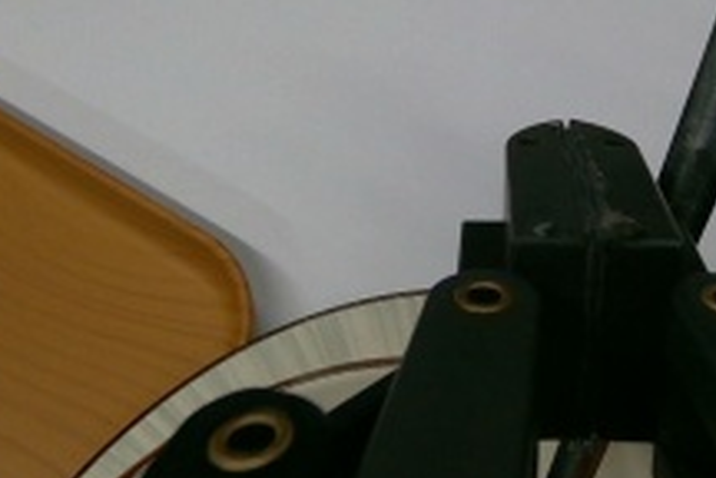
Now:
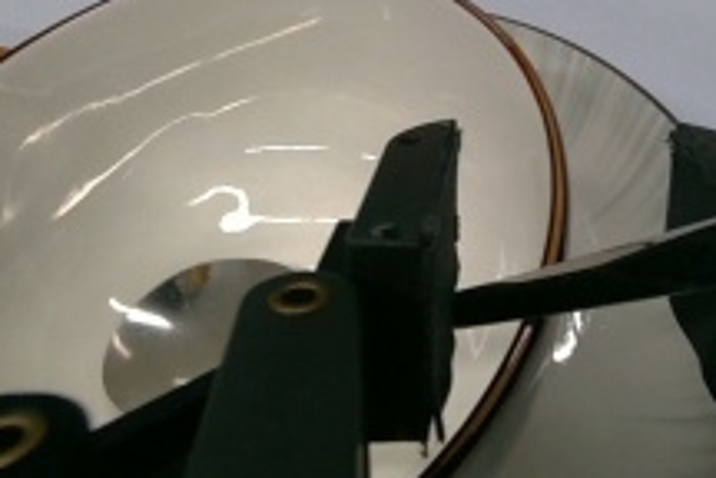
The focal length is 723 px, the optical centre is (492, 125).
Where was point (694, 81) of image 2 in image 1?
out of view
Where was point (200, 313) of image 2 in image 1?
out of view
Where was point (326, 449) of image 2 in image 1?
on the gripper
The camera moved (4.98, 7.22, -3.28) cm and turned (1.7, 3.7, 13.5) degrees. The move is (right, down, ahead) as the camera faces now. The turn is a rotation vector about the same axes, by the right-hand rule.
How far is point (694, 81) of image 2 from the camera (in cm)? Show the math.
In image 1: out of view, so can't triangulate
Depth by eye ≈ 20.6 cm
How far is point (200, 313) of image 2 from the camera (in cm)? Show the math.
In image 1: out of view, so can't triangulate
Depth by eye ≈ 15.8 cm
